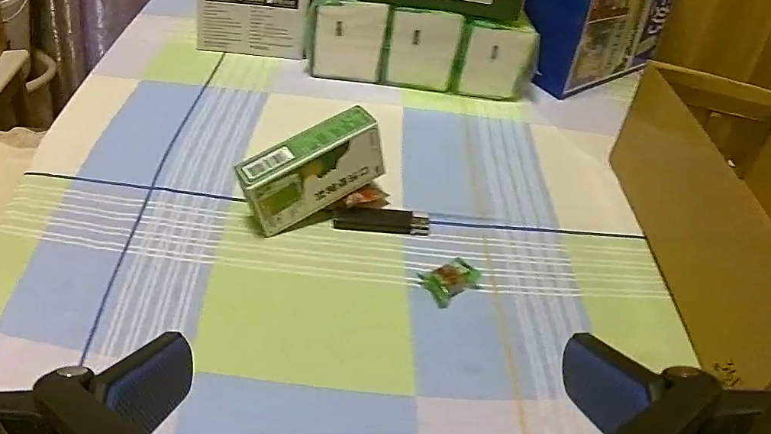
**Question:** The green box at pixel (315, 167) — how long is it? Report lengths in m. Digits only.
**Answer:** 0.114

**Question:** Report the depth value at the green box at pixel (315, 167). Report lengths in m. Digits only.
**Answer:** 0.433

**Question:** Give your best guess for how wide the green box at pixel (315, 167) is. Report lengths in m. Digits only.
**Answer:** 0.064

